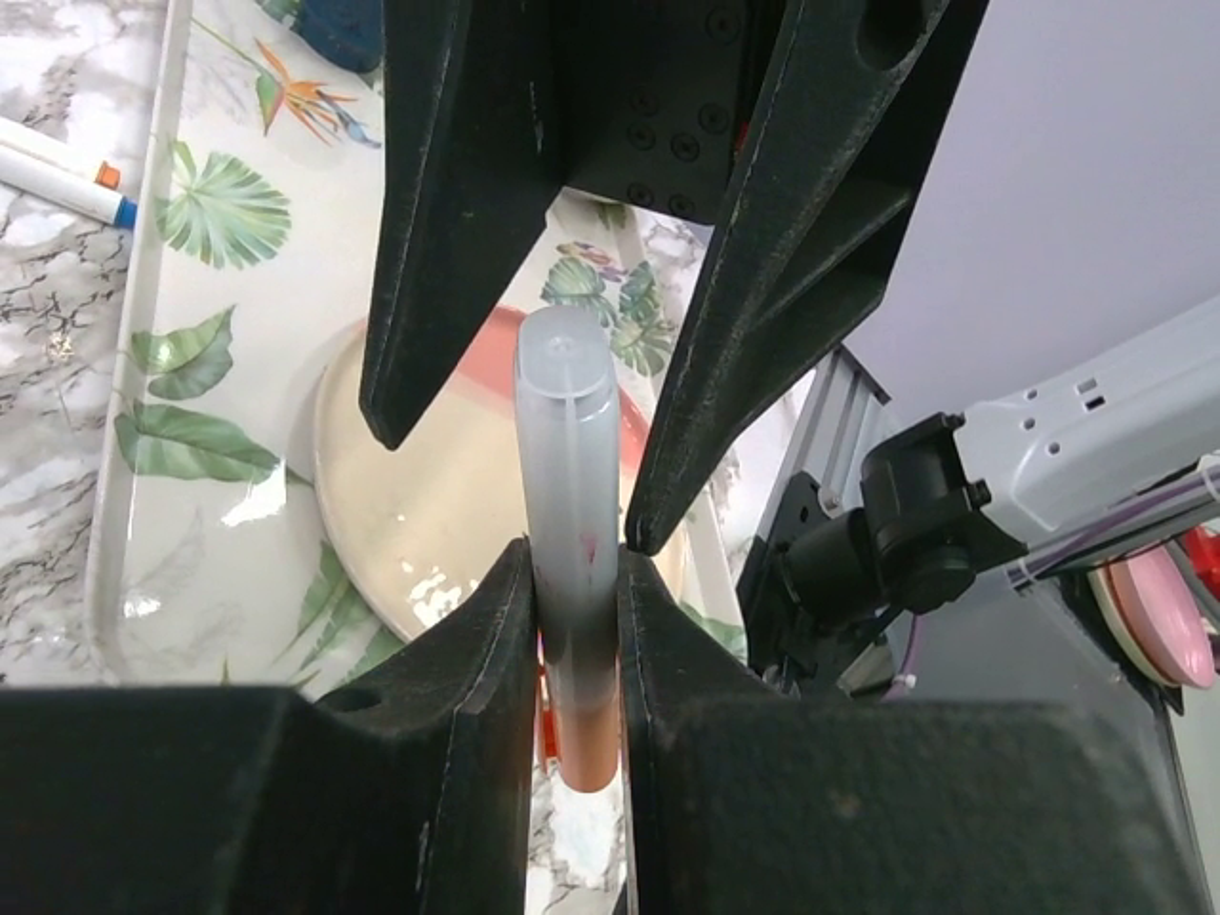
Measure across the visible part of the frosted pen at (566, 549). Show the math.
Actual size ≈ 1.3 cm
Edge pixels: (530, 549), (616, 549)
Apparent size = 616 - 530 = 86 px
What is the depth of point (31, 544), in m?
0.24
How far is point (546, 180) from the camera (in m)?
0.16
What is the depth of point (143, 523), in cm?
26.0
